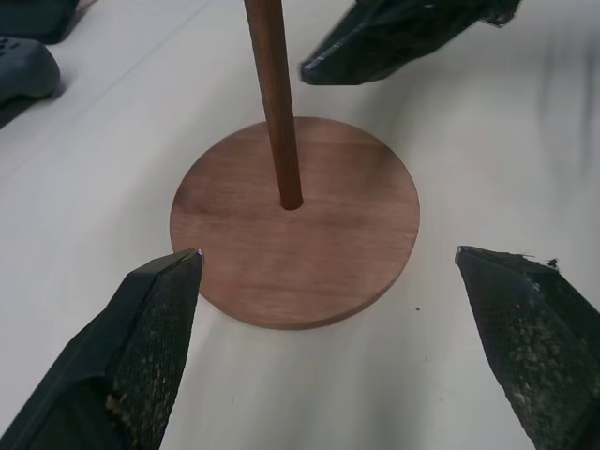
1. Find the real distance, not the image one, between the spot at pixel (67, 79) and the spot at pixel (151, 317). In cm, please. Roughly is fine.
My estimate is 33 cm.
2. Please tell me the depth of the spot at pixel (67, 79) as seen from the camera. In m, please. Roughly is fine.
Close to 0.31 m.
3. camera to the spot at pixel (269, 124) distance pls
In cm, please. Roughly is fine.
About 15 cm from the camera.
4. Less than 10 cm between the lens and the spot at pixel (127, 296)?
yes
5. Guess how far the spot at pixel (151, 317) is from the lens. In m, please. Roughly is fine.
About 0.07 m.
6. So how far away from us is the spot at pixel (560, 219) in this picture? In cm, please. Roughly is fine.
Around 20 cm.
